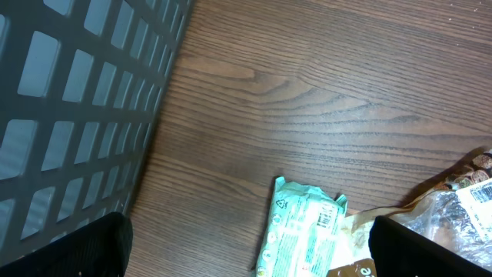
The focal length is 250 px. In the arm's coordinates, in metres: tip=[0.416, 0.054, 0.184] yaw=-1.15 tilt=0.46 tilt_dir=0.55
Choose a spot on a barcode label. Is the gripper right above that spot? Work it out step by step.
Barcode label: at (479, 191)
Where the gripper would land: (256, 169)
Offset right in the picture: about 0.212 m
Offset up in the picture: about -0.014 m
Picture right, in the arm's axes = (cos(yaw), sin(yaw)) = (cos(-1.15), sin(-1.15)) = (0.408, -0.913)
Picture up, in the arm's axes = (-sin(yaw), cos(yaw)) = (0.913, 0.408)
Move = offset right * picture right + offset up * picture up = 0.212 * (0.408, -0.913) + (-0.014) * (0.913, 0.408) = (0.074, -0.199) m
Target = tip + move = (0.416, 0.054) + (0.074, -0.199) = (0.490, -0.145) m
Length of the move = sqrt(0.074^2 + (-0.199)^2) = 0.212 m
Lined up (within 0.02 m)? 0.212 >= 0.02, so no
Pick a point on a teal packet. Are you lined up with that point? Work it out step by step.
Teal packet: at (306, 216)
Where the gripper would land: (256, 169)
Offset right in the picture: about 0.053 m
Offset up in the picture: about -0.046 m
Picture right, in the arm's axes = (cos(yaw), sin(yaw)) = (cos(-1.15), sin(-1.15)) = (0.408, -0.913)
Picture up, in the arm's axes = (-sin(yaw), cos(yaw)) = (0.913, 0.408)
Move = offset right * picture right + offset up * picture up = 0.053 * (0.408, -0.913) + (-0.046) * (0.913, 0.408) = (-0.020, -0.067) m
Target = tip + move = (0.416, 0.054) + (-0.020, -0.067) = (0.396, -0.013) m
Length of the move = sqrt((-0.020)^2 + (-0.067)^2) = 0.070 m
Lined up (within 0.02 m)? 0.070 >= 0.02, so no
